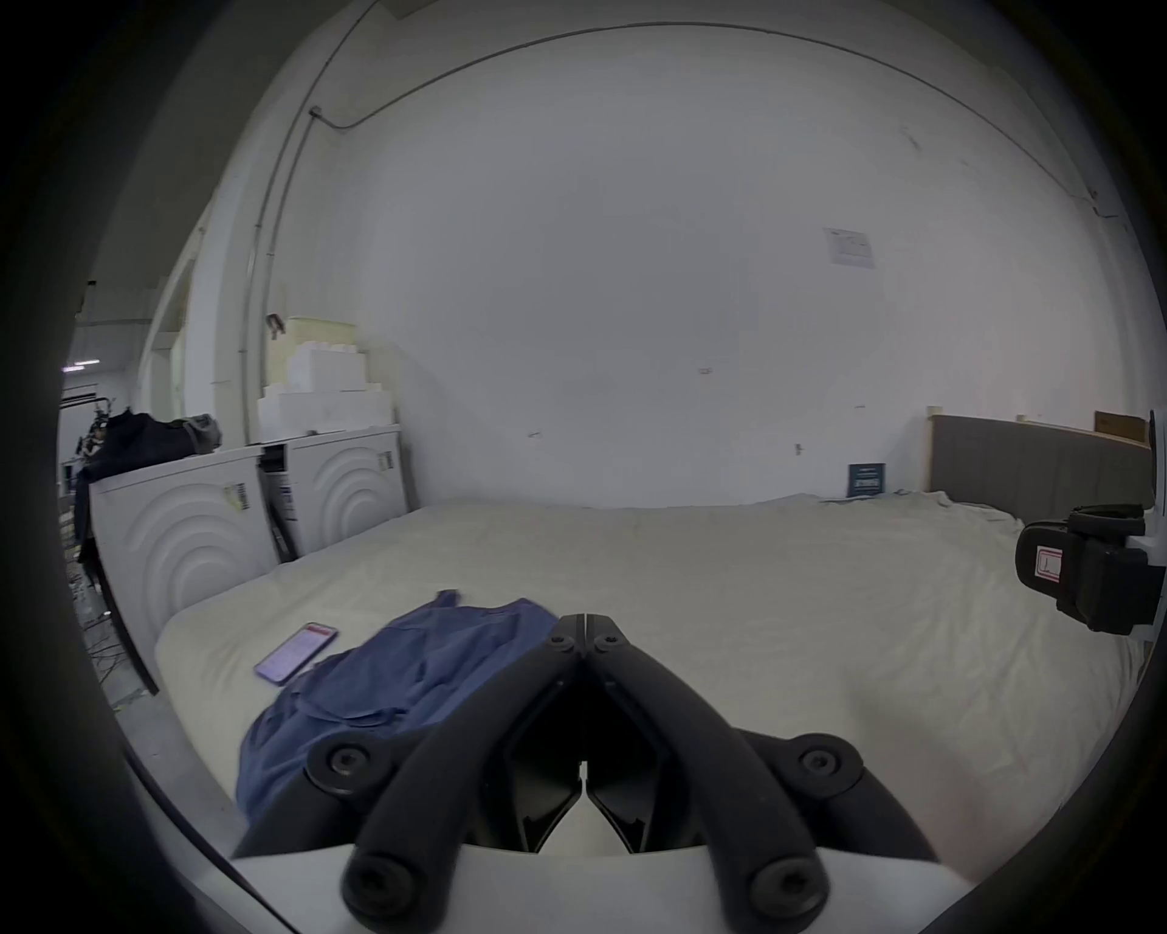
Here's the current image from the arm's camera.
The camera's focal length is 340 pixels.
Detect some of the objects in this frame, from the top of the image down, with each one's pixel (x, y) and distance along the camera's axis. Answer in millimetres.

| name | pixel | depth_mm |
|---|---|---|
| white foam box | [313, 367] | 919 |
| white foam box | [282, 415] | 800 |
| dark blue box | [864, 480] | 1030 |
| white washing machine | [328, 489] | 946 |
| blue cloth garment | [418, 668] | 386 |

